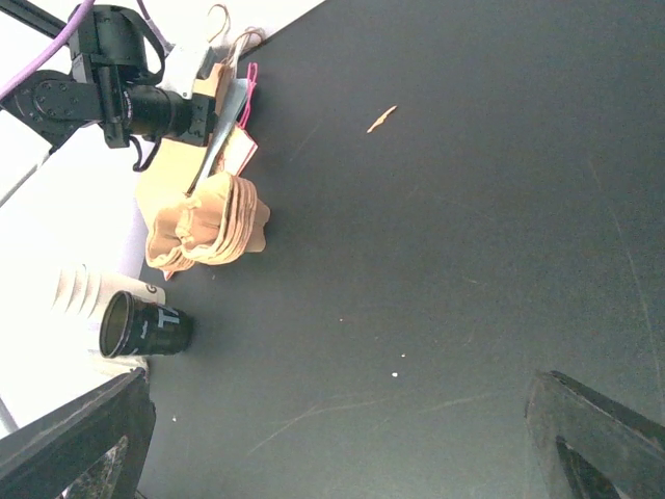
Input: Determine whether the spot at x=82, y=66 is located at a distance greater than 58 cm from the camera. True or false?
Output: False
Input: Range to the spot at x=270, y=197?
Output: Approximately 53.8 cm
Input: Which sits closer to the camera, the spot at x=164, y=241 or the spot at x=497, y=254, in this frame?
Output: The spot at x=497, y=254
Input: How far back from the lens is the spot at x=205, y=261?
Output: Approximately 48.9 cm
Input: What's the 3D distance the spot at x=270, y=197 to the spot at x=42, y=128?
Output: Approximately 25.5 cm
